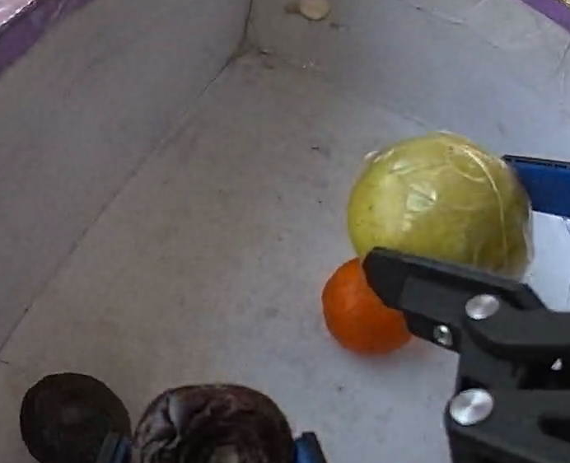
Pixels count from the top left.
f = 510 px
Prompt: what is distance of point (441, 392) to the camera
In mm, please. A rough figure will do.
Response: 211 millimeters.

Prompt: What distance is point (381, 291) from the camera at? In mm, please. A rough figure will do.
Response: 135 millimeters.

Prompt: Compute the depth of point (353, 462) in camera coordinates. In mm, please. A rough figure will do.
Response: 188 millimeters.

Prompt: which is nearer, point (375, 64) or point (237, 249)
Response: Point (237, 249).

Prompt: Which is nearer in depth, point (404, 254) or point (147, 286)?
Response: Point (404, 254).

